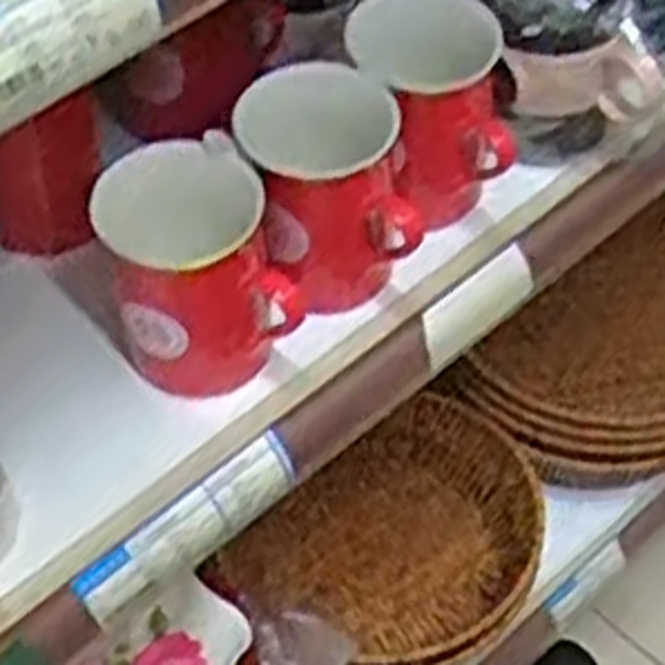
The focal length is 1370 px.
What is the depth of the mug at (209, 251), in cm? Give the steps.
Edge pixels: (149, 144), (236, 390)
Physical size ≈ 12.6 cm
Size in pixels = √((236 - 149)² + (390 - 144)²) = 261 px
Depth = focal length × physical size / size in pixels = 1370 × 12.6 / 261 = 66.1 cm
